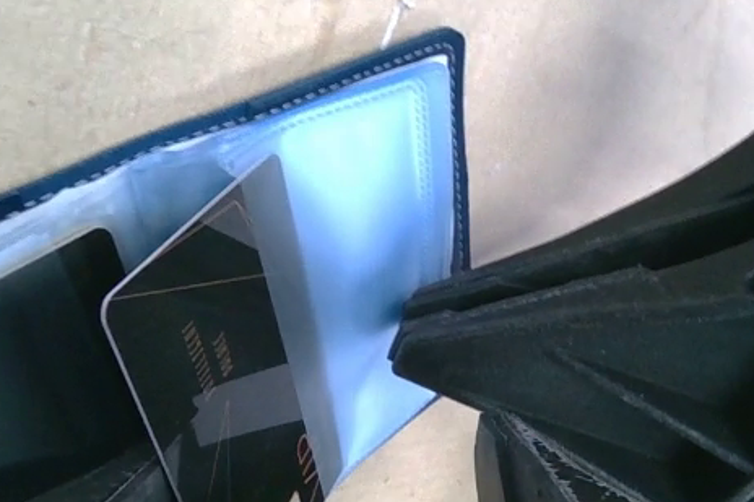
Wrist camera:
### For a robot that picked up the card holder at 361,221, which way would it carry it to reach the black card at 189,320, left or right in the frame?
Left.

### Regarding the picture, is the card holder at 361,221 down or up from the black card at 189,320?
Up.

